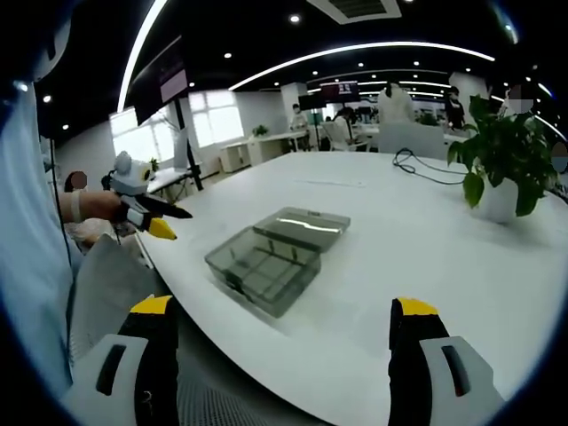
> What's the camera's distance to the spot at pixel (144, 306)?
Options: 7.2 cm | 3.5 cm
7.2 cm
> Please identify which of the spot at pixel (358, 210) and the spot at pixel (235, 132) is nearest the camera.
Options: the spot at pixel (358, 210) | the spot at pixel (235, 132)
the spot at pixel (358, 210)
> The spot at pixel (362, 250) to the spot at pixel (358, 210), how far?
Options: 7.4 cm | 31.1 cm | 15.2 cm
15.2 cm
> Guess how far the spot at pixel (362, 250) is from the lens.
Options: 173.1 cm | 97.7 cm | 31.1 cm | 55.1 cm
31.1 cm
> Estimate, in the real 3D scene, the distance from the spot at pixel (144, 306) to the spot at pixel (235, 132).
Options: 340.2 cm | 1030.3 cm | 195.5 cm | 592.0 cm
592.0 cm
